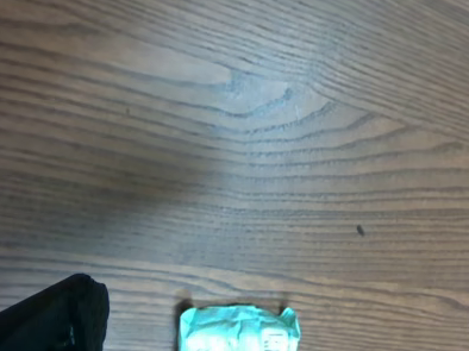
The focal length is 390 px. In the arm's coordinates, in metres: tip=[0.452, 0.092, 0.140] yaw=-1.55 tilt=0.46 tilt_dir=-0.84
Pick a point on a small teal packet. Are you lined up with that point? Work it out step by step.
Small teal packet: at (237, 339)
Going straight down, the gripper lands at: (197, 179)
Error right in the picture: about 0.018 m
Error up in the picture: about -0.097 m
Picture right, in the arm's axes = (cos(yaw), sin(yaw)) = (cos(-1.55), sin(-1.55)) = (0.021, -1.000)
Picture up, in the arm's axes = (-sin(yaw), cos(yaw)) = (1.000, 0.021)
Move = error right * picture right + error up * picture up = 0.018 * (0.021, -1.000) + (-0.097) * (1.000, 0.021) = (-0.097, -0.020) m
Goal = tip + move = (0.452, 0.092) + (-0.097, -0.020) = (0.355, 0.072) m
Distance to move = sqrt((-0.097)^2 + (-0.020)^2) = 0.099 m
Lined up (within 0.02 m)? 0.099 >= 0.02, so no
